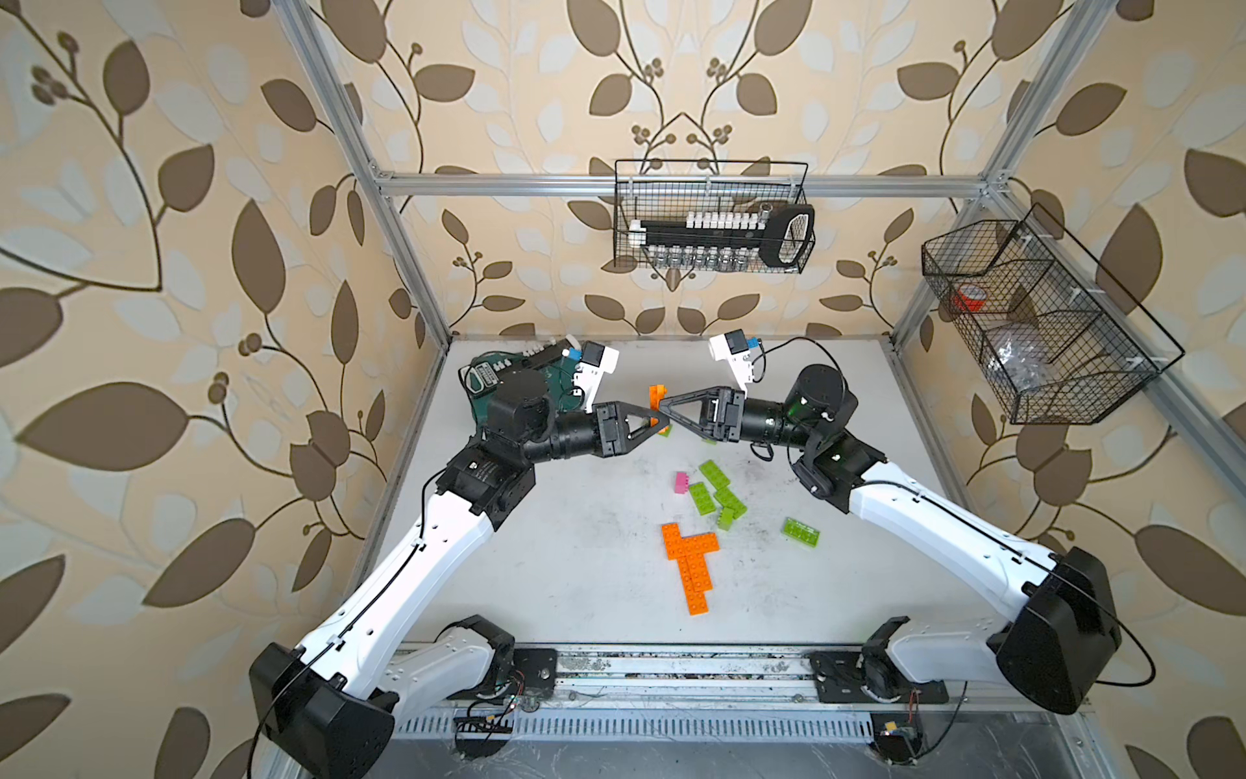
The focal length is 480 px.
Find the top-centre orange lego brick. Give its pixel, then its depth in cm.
(693, 545), 87.4 cm
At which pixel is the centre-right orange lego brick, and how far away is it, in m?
(699, 576), 0.845 m
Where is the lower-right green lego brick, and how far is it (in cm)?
(803, 533), 90.4 cm
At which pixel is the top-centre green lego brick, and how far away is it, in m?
(710, 470), 0.993 m
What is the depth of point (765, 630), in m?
0.803
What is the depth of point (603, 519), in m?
0.929
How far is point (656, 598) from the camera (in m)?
0.837
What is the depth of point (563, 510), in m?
0.940
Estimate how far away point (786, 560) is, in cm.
87.8
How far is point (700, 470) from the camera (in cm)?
99.4
